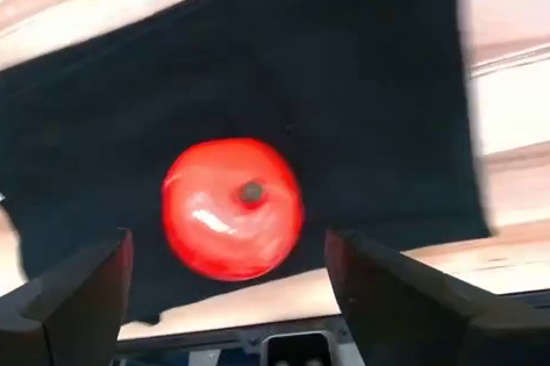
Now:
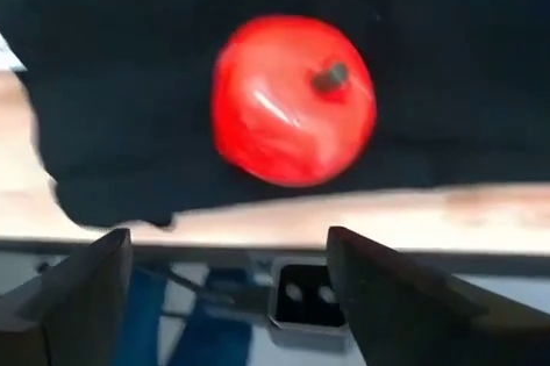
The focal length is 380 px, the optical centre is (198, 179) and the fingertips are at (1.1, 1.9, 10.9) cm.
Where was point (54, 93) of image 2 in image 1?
[33, 216]
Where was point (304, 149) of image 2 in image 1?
[245, 252]
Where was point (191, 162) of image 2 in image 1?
[162, 265]
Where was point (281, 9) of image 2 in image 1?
[212, 132]
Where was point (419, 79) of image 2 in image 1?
[337, 171]
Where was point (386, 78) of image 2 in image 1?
[311, 173]
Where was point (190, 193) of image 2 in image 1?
[169, 292]
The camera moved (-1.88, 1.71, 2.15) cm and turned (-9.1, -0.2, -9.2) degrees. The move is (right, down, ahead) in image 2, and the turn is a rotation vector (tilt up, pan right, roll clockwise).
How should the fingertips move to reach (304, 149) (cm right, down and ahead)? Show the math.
Same point in image 1: (245, 252)
Lens distortion: small
Without the rotation = (245, 252) rotated by (9.1, 0.2, 9.2) degrees = (238, 198)
Shift in x = 238 - 304 = -66 px
Pixels from centre = 238 - 198 = 40 px
Depth = (focal length * move right - pixels from centre * move ahead) / shift = (380 * (-1.88) - 40 * 2.15) / (-66) = (-714.4 - 86) / (-66) = -800.4 / (-66) = 12.1 cm
Right of the camera = (x - centre x) * depth / focal length = (304 - 198) * 12.1 / 380 = 3.4 cm
Down from the camera = (y - centre y) * depth / focal length = (149 - 179) * 12.1 / 380 = -1.0 cm
Offset = (right, down, depth) - fingertips = (3.4, -1.0, 12.1) - (1.1, 1.9, 10.9) = (2.3, -2.9, 1.2) cm
Between the fingers? no
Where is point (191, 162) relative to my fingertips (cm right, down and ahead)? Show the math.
Same point in image 1: (162, 265)
Lens distortion: small
Without the rotation = (162, 265) rotated by (9.1, 0.2, 9.2) degrees = (156, 197)
Shift in x = 156 - 191 = -35 px
Pixels from centre = 156 - 198 = -42 px
Depth = (focal length * move right - pixels from centre * move ahead) / shift = (380 * (-1.88) - (-42) * 2.15) / (-35) = (-714.4 - (-90.3)) / (-35) = -624.1 / (-35) = 17.8 cm
Right of the camera = (x - centre x) * depth / focal length = (191 - 198) * 17.8 / 380 = -0.3 cm
Down from the camera = (y - centre y) * depth / focal length = (162 - 179) * 17.8 / 380 = -0.8 cm
Offset = (right, down, depth) - fingertips = (-0.3, -0.8, 17.8) - (1.1, 1.9, 10.9) = (-1.4, -2.7, 6.9) cm
Between the fingers? no
